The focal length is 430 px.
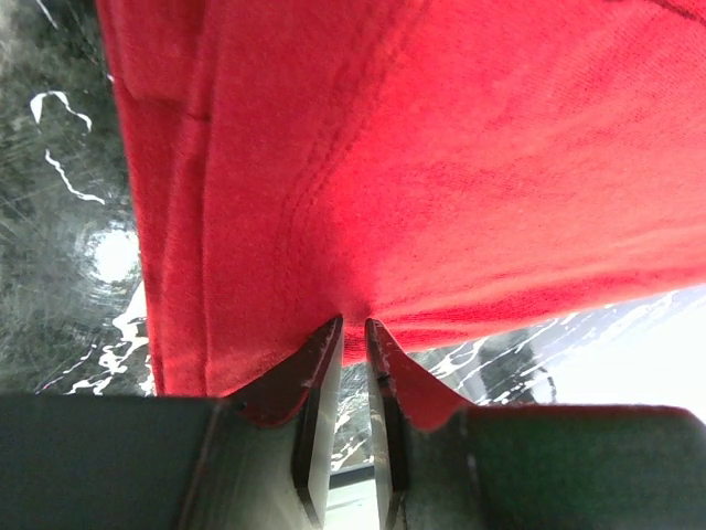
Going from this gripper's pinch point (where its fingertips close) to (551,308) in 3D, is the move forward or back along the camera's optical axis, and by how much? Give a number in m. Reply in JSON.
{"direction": "forward", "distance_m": 0.055}

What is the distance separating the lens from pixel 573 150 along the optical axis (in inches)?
5.01

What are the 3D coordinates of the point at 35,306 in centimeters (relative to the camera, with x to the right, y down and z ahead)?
(-7.2, 0.8, 9.6)

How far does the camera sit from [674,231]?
184 millimetres

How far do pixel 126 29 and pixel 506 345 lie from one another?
226 mm

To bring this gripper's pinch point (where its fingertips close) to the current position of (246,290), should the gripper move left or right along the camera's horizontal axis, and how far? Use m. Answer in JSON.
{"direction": "left", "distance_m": 0.028}

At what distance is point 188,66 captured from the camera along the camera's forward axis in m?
0.071

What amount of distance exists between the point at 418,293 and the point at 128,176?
0.100 meters

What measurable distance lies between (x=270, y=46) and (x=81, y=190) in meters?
0.044

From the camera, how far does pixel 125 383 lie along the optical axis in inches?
5.12

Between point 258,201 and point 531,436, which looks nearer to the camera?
point 531,436

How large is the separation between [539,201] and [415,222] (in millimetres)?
46

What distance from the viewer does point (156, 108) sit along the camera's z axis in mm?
74

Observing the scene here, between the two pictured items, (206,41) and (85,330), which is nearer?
(206,41)

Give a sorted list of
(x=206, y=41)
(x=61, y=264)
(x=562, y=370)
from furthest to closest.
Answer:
(x=562, y=370), (x=61, y=264), (x=206, y=41)

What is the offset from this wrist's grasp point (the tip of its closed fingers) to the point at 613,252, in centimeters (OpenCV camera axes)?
(11.3, -2.6, 3.3)

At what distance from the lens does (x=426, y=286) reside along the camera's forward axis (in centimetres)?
15.1

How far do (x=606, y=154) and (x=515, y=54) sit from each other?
61mm

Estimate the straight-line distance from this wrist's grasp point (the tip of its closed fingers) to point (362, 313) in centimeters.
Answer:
0.6

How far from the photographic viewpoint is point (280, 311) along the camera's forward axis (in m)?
0.131

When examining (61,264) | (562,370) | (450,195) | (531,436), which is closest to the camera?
(531,436)

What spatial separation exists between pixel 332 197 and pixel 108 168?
0.156ft

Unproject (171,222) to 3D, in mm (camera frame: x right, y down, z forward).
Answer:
(-39, -10, 92)

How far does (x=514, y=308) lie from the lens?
0.192m

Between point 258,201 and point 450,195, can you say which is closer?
point 258,201

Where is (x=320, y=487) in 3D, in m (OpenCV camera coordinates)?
(-0.008, 0.050, 0.098)

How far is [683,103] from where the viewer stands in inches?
4.92
